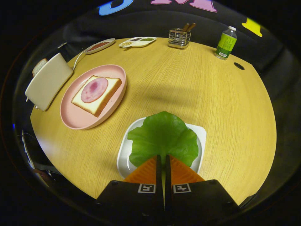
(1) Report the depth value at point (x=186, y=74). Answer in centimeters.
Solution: about 24.9cm
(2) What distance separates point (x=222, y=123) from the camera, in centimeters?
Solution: about 17.9cm
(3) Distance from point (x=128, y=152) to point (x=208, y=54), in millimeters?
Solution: about 462mm
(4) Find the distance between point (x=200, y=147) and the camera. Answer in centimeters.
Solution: about 15.8cm
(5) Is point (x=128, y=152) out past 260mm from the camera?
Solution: no
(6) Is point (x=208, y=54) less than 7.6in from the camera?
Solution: no
